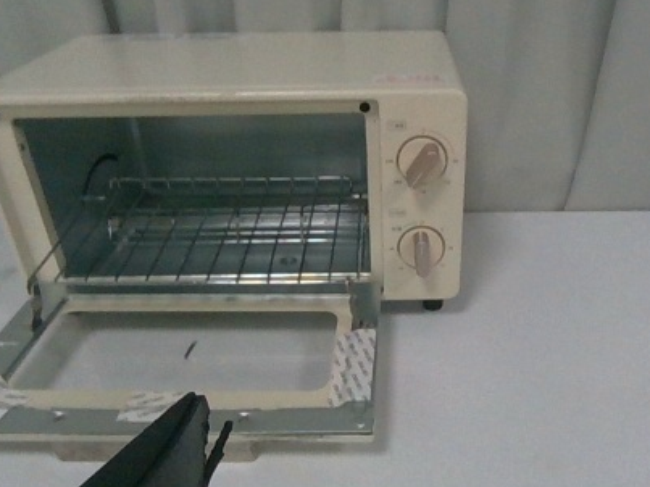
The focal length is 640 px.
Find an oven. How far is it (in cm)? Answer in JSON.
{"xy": [216, 203], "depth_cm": 62.7}
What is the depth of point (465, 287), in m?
0.613
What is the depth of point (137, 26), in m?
0.608
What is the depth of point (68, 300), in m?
0.500
